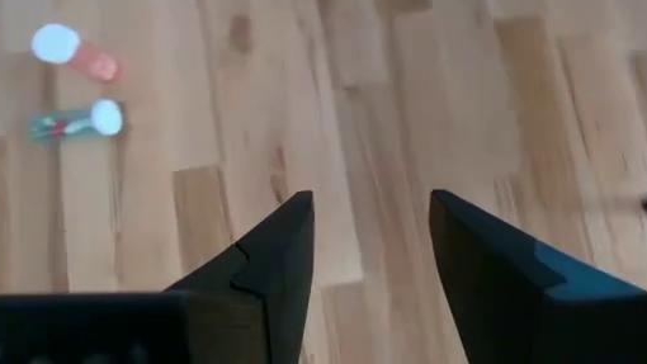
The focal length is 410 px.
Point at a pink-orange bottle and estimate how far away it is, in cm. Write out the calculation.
Location: (61, 47)
Endpoints: (35, 36), (120, 66)
Span in the image = √((120 − 35)² + (66 − 36)²) = 90 px
Actual span ≈ 6.5 cm
Depth = focal length × actual span / span in the image = 410 × 6.5 / 90 = 29.6 cm
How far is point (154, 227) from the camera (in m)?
0.31
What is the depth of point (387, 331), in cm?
29.2
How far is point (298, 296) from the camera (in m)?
0.08
